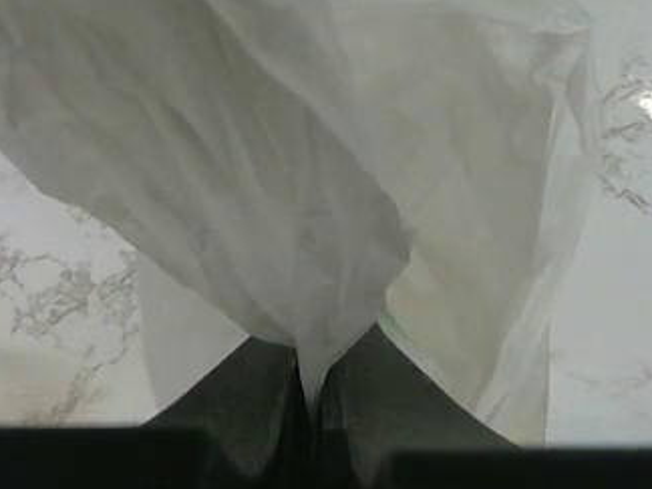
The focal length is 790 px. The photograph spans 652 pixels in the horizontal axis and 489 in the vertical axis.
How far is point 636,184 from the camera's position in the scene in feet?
1.192

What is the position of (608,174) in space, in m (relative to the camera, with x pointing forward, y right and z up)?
(0.364, 0.131, 0.033)

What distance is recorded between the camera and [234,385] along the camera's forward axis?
0.293 ft

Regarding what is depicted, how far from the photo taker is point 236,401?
3.32 inches

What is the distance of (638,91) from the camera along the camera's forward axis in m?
0.346

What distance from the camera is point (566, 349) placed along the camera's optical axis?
0.405 m

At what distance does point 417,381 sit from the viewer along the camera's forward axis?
0.303 feet

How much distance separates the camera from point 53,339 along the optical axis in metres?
0.477

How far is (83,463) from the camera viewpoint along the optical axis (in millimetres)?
34

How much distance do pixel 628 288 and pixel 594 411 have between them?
0.072m

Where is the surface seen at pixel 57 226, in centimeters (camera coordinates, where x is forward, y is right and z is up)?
(44.4, -15.1, 1.1)

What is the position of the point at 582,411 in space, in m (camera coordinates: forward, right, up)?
(0.417, 0.133, -0.086)

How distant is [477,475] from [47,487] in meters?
0.018

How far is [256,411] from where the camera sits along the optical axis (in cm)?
8.2
